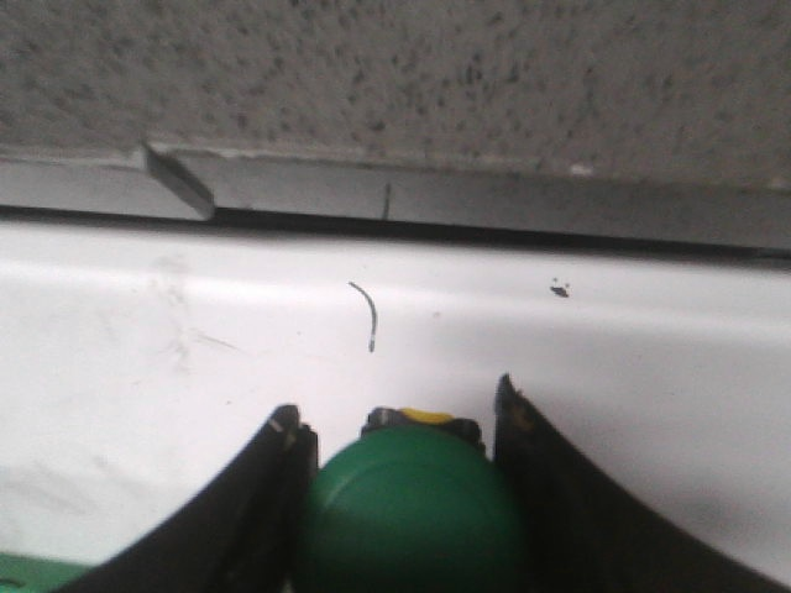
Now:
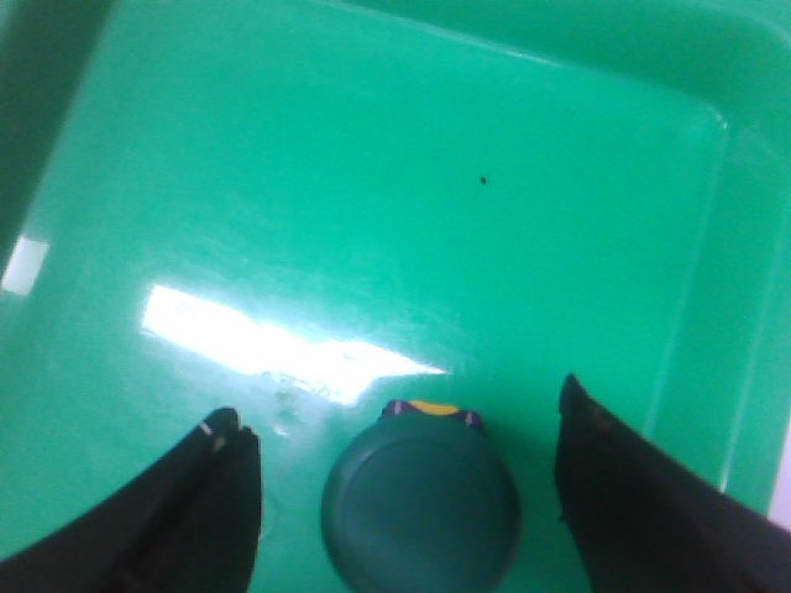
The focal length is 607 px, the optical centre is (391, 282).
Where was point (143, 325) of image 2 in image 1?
out of view
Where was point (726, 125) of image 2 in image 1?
out of view
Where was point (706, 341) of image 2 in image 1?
out of view
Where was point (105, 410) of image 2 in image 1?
out of view
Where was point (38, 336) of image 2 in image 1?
out of view
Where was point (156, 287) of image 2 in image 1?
out of view
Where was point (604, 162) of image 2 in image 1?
out of view
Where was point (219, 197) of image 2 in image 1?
out of view
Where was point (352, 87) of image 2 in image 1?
out of view
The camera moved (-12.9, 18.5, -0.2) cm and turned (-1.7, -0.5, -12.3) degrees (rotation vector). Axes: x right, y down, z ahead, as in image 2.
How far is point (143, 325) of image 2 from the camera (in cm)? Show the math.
Match in image 1: out of view, so can't triangulate
Depth by eye ≈ 20.4 cm
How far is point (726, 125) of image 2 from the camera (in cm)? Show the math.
Match in image 1: out of view, so can't triangulate
Depth by eye ≈ 20.1 cm
